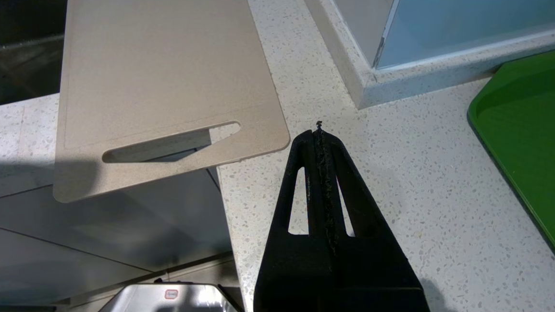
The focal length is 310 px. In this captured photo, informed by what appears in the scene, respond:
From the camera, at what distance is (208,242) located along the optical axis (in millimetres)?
808

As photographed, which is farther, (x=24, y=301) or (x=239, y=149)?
(x=24, y=301)

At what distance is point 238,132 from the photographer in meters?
0.341

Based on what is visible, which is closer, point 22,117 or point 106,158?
point 106,158

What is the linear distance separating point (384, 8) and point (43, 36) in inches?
31.21

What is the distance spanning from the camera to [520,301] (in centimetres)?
25.2

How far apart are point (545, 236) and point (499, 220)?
4.1 centimetres

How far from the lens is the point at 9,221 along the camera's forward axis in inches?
17.65

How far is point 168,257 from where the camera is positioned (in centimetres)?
84.3

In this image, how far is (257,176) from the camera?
32.1 cm

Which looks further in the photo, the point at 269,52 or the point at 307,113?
the point at 269,52

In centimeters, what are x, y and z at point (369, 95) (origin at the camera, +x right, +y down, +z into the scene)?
(9.8, -6.6, 33.0)

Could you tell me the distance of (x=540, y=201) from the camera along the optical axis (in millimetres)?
288

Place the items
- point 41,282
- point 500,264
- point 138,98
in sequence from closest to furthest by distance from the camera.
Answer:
point 500,264 → point 138,98 → point 41,282

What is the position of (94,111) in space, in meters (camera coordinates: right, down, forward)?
(-0.212, -0.052, 0.364)

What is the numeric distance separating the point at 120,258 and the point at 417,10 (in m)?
0.781

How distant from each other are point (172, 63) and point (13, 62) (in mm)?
561

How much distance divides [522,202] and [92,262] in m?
0.810

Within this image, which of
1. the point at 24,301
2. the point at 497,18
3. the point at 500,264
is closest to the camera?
the point at 500,264

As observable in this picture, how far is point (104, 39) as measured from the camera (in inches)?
16.33

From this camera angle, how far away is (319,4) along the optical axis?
38.0 cm

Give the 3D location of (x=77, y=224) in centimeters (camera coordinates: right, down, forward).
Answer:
(-32.7, 11.1, 51.4)

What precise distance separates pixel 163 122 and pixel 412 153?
27.4 cm
